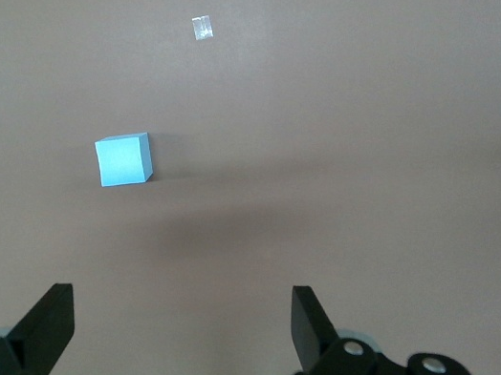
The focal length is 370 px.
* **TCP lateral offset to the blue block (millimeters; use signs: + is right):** -99
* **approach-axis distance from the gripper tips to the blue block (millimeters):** 328
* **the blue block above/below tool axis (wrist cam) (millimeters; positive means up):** +27
